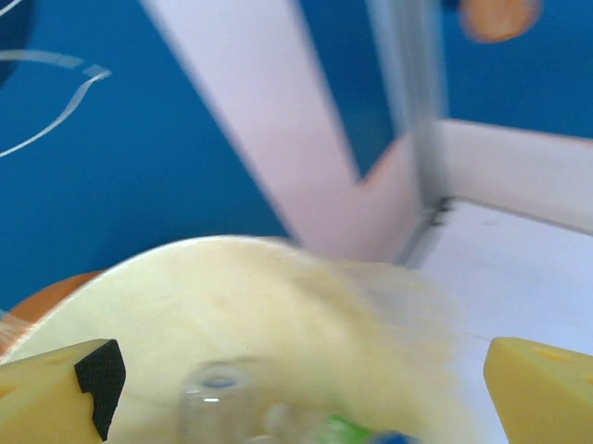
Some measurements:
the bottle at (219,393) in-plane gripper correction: Left 2.8 inches, down 7.8 inches.
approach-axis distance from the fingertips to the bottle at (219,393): 5.8 inches.
